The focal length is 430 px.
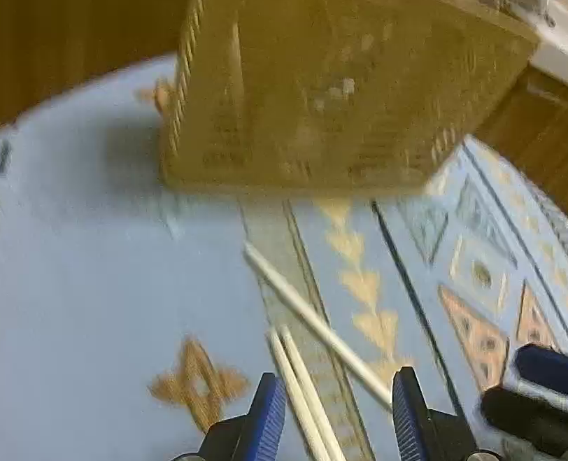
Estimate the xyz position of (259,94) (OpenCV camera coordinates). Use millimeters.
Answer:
(-13, -63, 194)

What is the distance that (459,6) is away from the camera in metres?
0.164

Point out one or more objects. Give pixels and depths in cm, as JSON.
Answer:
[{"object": "single chopstick", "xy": [318, 326], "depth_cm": 20.7}, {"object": "woven utensil basket", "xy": [343, 74], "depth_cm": 19.0}]

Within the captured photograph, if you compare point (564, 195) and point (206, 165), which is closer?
point (206, 165)

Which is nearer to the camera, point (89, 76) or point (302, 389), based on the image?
point (302, 389)

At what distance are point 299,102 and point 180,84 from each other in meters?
0.057

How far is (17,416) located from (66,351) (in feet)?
0.121

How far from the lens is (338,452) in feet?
0.550

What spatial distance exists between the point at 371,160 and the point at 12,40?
349 millimetres

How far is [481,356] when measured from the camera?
225mm

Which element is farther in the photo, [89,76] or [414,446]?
[89,76]

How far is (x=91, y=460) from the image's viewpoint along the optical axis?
0.140m

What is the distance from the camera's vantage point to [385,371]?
202mm

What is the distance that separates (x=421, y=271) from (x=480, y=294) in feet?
0.150

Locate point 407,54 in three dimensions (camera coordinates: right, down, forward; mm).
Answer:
(56, -85, 186)

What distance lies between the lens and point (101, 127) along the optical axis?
0.252 m

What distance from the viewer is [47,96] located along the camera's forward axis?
0.384 meters

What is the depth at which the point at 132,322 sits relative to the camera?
183mm
